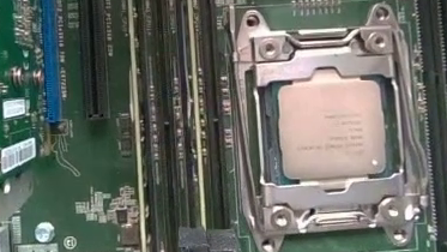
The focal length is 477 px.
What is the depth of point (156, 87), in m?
0.198
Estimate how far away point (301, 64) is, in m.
0.197
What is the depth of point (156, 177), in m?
0.197
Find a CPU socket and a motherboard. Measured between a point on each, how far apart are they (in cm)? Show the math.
CPU socket: at (332, 121), depth ~ 19.5 cm
Motherboard: at (96, 224), depth ~ 19.9 cm
Offset in the image plane ~ 10.7 cm
Depth offset = 19.9 - 19.5 = 0.4 cm
Total distance = sqrt(offset in the image plane**2 + depth offset**2) = sqrt(10.7**2 + 0.4**2) = 10.7 cm
